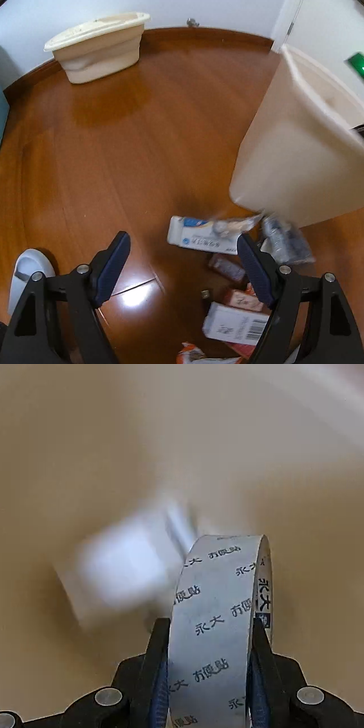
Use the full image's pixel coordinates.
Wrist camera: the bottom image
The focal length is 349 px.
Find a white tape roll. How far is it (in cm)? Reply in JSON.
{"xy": [219, 636], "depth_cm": 10.3}
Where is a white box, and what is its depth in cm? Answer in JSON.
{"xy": [119, 574], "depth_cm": 32.8}
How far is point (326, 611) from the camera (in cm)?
33.6
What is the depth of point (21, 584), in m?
0.316
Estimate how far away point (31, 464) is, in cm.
34.4
